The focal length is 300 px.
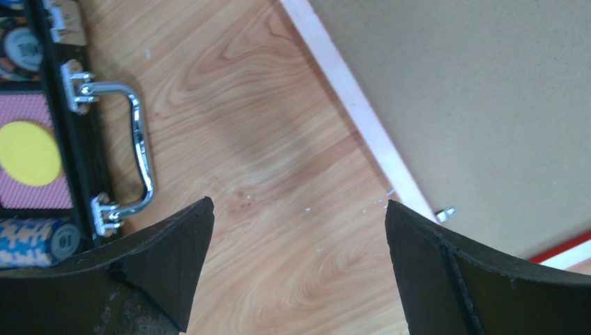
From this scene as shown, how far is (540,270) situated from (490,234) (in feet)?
0.704

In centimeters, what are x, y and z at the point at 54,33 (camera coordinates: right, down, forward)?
(-15.7, -8.7, 18.9)

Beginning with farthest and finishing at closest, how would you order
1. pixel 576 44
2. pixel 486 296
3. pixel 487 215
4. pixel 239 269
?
pixel 239 269 > pixel 487 215 > pixel 576 44 > pixel 486 296

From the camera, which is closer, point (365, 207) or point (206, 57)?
point (206, 57)

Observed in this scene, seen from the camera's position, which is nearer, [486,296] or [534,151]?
[486,296]

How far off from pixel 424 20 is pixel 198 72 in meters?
0.167

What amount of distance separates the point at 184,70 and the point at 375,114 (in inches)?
5.88

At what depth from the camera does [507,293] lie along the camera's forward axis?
0.062 metres

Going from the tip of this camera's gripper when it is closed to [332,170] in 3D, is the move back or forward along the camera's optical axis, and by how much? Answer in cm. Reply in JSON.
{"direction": "forward", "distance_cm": 9.8}

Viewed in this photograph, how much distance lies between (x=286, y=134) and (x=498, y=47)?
0.537 ft

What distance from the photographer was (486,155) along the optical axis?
233 millimetres

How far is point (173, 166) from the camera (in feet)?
0.825

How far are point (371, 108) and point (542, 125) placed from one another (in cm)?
12.8

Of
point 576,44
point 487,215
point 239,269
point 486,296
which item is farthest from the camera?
point 239,269

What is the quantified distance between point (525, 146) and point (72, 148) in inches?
13.14

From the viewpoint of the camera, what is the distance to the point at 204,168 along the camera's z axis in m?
0.251

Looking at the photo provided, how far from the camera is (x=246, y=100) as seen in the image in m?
0.234

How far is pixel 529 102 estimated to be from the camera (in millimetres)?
219

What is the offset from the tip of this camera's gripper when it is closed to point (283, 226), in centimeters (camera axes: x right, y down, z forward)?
(-1.4, 3.2, 11.4)

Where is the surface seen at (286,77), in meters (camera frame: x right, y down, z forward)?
(-0.011, -0.070, 0.227)

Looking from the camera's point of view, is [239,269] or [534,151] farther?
[239,269]

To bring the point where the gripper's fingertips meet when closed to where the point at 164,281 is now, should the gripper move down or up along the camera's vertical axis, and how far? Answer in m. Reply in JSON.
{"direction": "down", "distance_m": 0.018}

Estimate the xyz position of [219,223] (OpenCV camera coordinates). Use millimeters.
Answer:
(-71, 47, 265)

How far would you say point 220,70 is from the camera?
228mm

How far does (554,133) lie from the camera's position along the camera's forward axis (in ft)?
0.736

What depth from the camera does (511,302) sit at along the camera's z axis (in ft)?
0.200

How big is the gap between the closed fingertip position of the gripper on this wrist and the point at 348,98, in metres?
0.106
